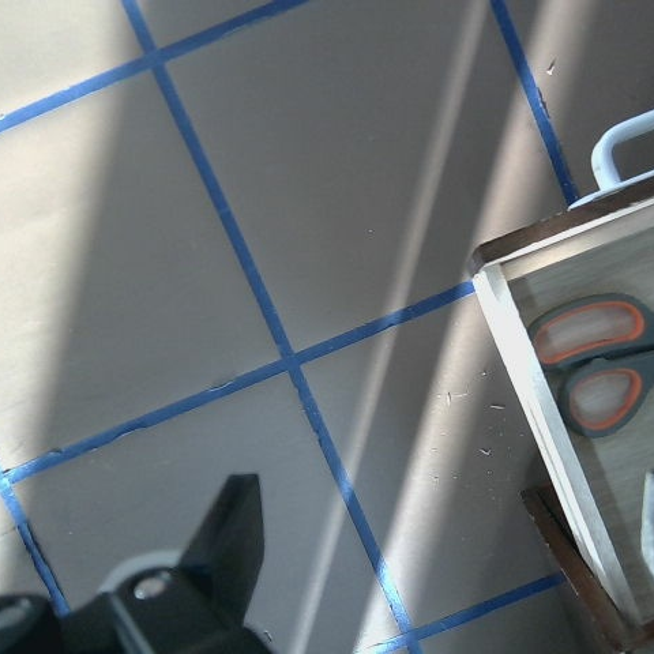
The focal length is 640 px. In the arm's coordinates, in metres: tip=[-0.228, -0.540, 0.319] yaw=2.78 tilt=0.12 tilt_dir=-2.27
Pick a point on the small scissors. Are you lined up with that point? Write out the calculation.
Small scissors: at (612, 346)
Where the gripper would land: (416, 339)
Gap right in the picture ≈ 0.105 m
Gap up in the picture ≈ 0.008 m
Picture right, in the arm's axes = (cos(yaw), sin(yaw)) = (cos(2.78), sin(2.78)) = (-0.935, 0.354)
Picture up, in the arm's axes = (-sin(yaw), cos(yaw)) = (-0.354, -0.935)
Move = gap right × picture right + gap up × picture up = 0.105 × (-0.935, 0.354) + 0.008 × (-0.354, -0.935) = (-0.101, 0.030) m
Target = tip + move = (-0.228, -0.540) + (-0.101, 0.030) = (-0.329, -0.510) m
Length of the move = √((-0.101)² + 0.030²) = 0.105 m
Lined up (within 0.02 m)? 0.105 ≥ 0.02, so no
